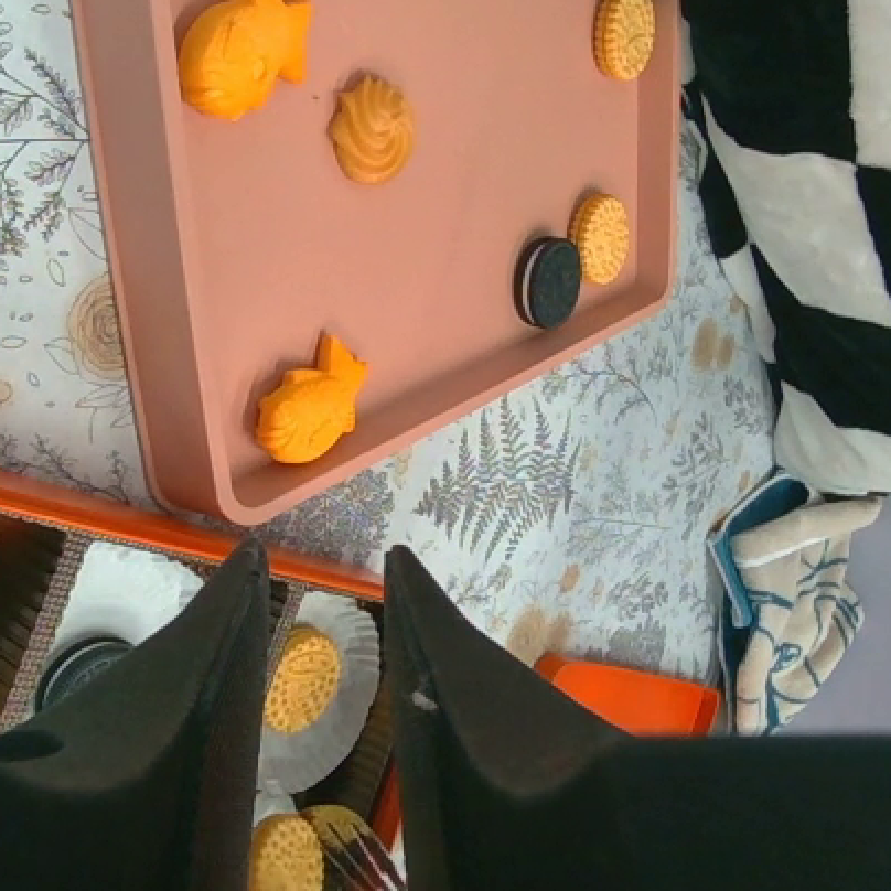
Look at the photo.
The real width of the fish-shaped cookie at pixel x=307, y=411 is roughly 3.3 cm.
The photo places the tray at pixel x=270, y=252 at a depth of 36.0 cm.
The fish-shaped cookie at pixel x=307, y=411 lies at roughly 36.7 cm from the camera.
